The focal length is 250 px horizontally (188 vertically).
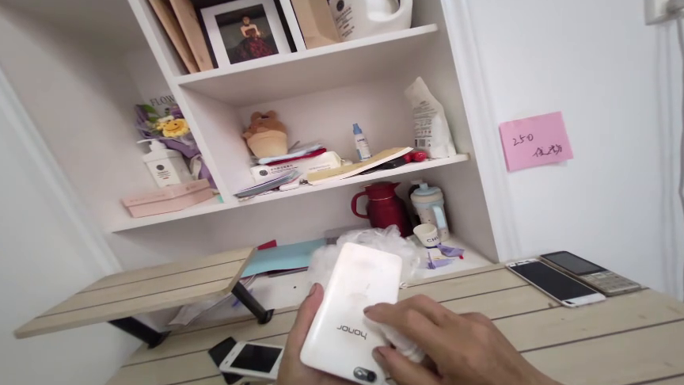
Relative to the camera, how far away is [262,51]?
52.8cm

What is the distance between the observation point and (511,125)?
51.6 centimetres

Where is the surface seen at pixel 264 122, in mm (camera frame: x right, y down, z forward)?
(-246, -292, 760)

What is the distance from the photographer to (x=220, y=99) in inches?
28.54

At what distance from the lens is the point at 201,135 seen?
513 mm

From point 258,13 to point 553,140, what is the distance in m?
0.759

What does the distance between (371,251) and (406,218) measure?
59.4cm

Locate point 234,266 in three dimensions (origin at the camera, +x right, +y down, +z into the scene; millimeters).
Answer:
(-198, 179, 477)

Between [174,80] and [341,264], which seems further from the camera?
[174,80]

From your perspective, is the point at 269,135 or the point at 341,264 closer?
the point at 341,264

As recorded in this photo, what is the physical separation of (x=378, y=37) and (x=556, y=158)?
513mm

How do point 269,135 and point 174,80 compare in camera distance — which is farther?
point 269,135

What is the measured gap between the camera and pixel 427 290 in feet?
1.862

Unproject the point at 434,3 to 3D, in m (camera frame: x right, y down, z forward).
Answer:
(0.180, -0.484, 0.442)

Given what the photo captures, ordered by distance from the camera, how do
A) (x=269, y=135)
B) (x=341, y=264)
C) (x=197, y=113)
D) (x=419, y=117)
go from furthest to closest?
(x=269, y=135)
(x=419, y=117)
(x=197, y=113)
(x=341, y=264)

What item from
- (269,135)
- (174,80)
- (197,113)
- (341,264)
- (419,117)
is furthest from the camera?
(269,135)

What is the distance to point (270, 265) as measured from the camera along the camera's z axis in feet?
2.853

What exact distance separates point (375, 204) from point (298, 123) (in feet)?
1.478

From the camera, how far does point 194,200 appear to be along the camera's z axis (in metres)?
0.654

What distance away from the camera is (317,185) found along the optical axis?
1.862 feet

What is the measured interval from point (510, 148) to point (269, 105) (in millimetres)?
699

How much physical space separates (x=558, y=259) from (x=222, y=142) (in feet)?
2.806

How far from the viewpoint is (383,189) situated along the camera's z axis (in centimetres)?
83.6
